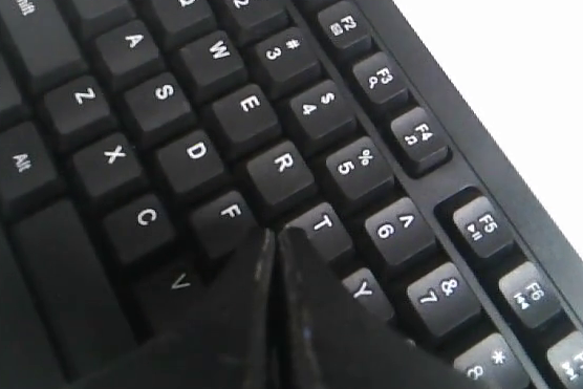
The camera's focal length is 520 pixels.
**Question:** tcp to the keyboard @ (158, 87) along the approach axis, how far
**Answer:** 3.8 cm

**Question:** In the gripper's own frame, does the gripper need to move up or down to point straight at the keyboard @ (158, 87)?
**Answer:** Up

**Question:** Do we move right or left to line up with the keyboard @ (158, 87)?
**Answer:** Left

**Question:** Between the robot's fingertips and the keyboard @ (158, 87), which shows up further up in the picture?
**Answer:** The keyboard @ (158, 87)

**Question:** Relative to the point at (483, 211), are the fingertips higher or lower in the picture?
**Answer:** Lower

